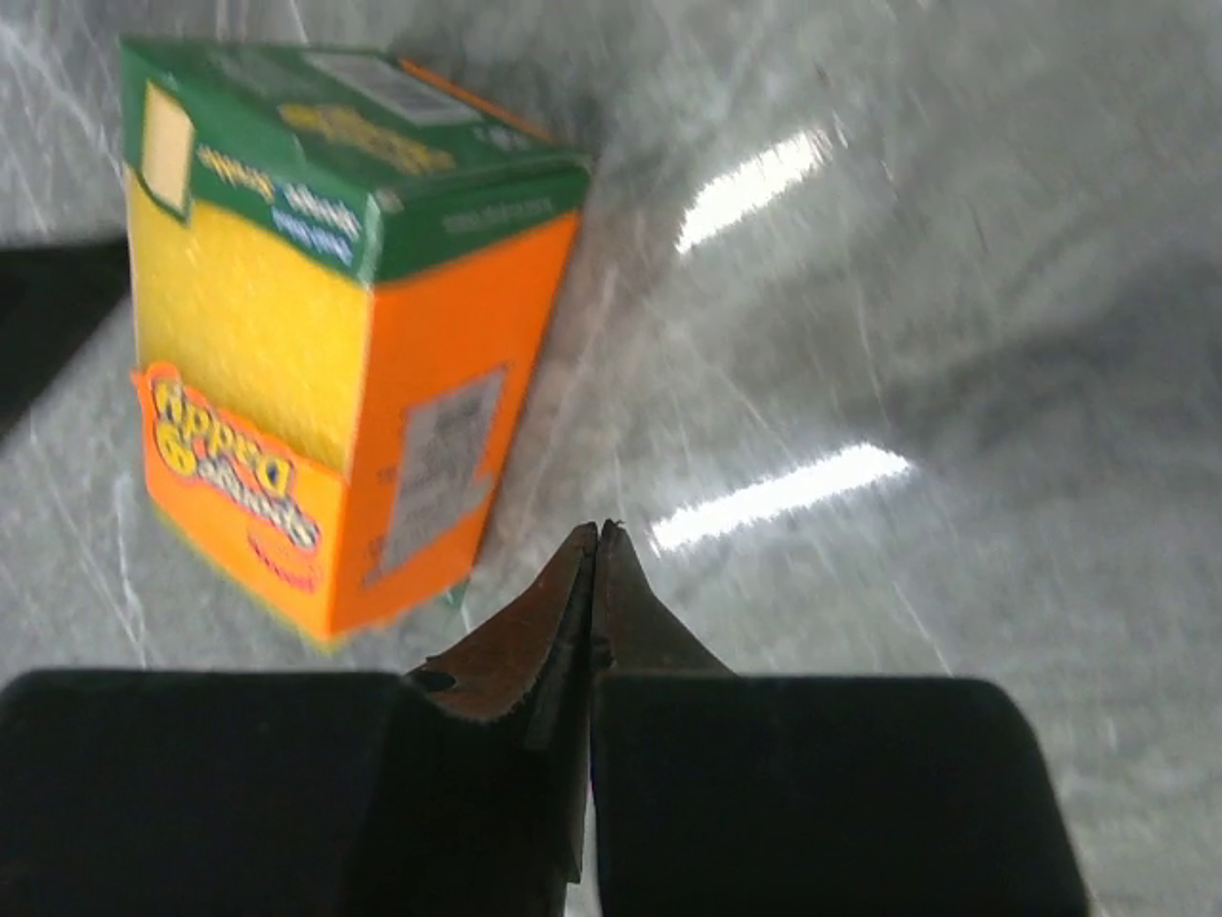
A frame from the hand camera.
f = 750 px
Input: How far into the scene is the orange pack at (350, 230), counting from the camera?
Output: 12.8 cm
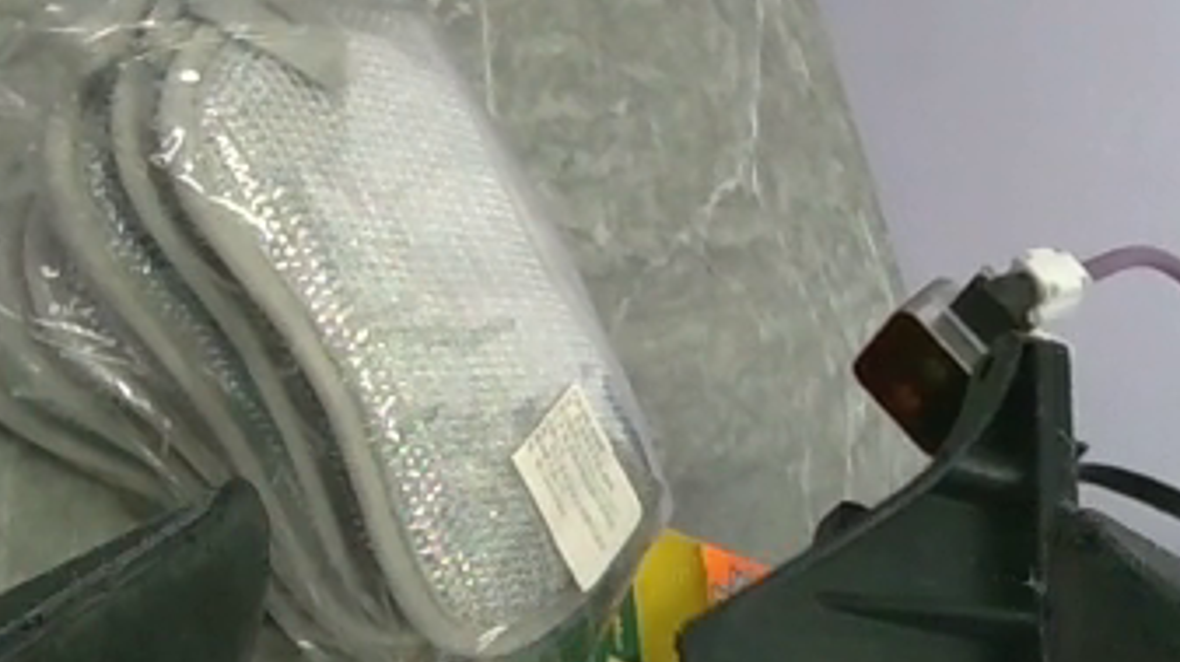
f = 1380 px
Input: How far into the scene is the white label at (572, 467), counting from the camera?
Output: 31.6 cm
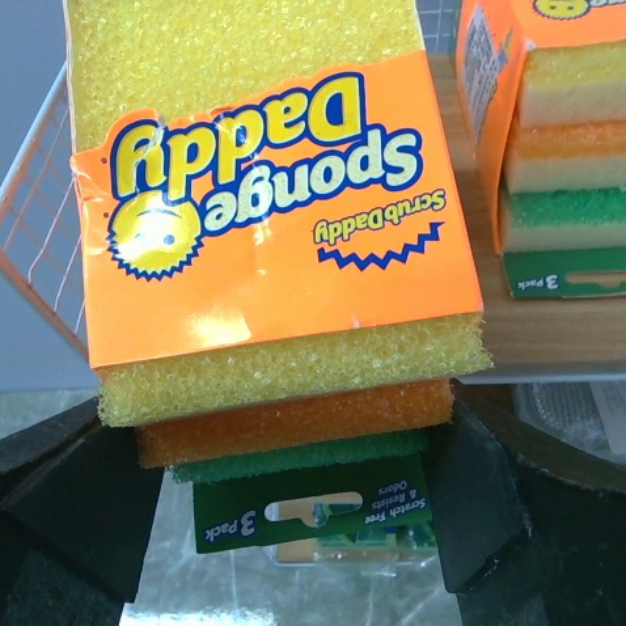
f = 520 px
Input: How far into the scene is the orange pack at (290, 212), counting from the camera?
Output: 9.6 cm
